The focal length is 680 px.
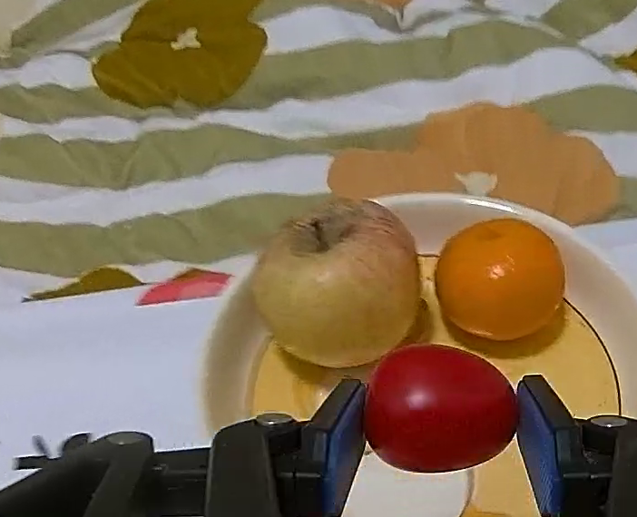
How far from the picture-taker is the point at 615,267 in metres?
0.288

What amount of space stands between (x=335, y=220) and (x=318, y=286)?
0.032 metres

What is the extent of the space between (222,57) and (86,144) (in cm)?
20.5

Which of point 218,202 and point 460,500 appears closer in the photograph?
point 460,500

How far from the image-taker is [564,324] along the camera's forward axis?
0.988 feet

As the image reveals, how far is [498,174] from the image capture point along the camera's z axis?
658 mm

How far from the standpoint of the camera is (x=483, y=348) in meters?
0.301

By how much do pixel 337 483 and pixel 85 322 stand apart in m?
0.272

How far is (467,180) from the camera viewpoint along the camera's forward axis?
0.656 metres

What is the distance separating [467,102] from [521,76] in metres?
0.074

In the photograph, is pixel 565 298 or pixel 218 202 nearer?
pixel 565 298

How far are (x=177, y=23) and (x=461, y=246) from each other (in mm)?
747

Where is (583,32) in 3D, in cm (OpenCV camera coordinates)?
(37.1, -32.8, 87.8)

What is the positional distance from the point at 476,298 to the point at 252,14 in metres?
0.686

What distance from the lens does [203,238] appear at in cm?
65.8

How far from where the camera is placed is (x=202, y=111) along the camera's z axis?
2.670 feet

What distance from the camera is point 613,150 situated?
0.652m

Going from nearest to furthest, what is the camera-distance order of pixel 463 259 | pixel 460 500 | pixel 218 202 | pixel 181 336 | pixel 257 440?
pixel 257 440
pixel 460 500
pixel 463 259
pixel 181 336
pixel 218 202

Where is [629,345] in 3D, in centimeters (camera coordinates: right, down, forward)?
(13.6, 3.9, 27.4)

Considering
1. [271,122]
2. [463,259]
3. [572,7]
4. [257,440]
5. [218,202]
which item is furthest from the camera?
[572,7]

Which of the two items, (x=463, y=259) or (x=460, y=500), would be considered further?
(x=463, y=259)

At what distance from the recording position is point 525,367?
0.950ft

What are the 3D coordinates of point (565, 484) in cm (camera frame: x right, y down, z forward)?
(3.8, 3.7, 9.9)
